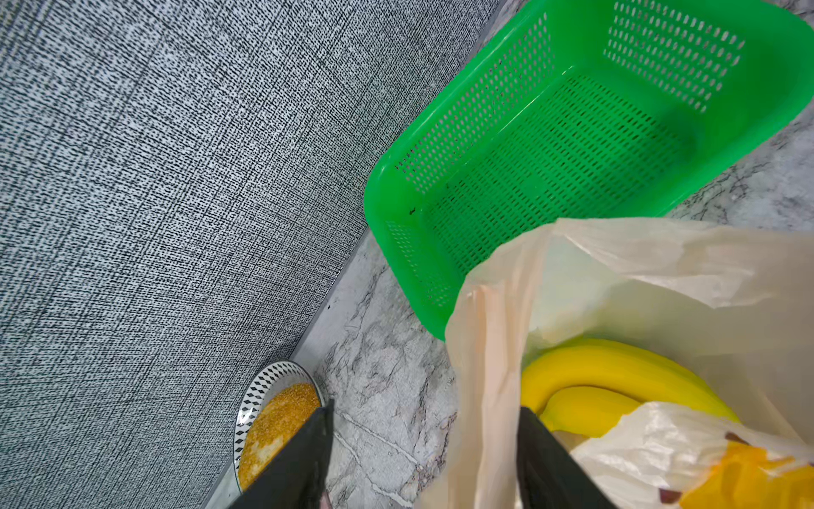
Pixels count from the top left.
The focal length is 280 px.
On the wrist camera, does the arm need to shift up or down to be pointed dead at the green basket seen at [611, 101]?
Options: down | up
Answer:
up
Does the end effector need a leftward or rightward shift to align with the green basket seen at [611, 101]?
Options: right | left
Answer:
right
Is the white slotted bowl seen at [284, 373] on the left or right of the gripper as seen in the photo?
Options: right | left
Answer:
left
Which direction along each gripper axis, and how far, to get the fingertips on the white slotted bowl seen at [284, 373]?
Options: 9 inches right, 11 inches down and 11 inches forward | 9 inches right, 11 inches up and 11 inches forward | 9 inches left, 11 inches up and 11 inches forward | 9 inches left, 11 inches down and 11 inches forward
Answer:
9 inches left, 11 inches down and 11 inches forward
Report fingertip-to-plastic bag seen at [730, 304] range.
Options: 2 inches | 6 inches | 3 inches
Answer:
6 inches
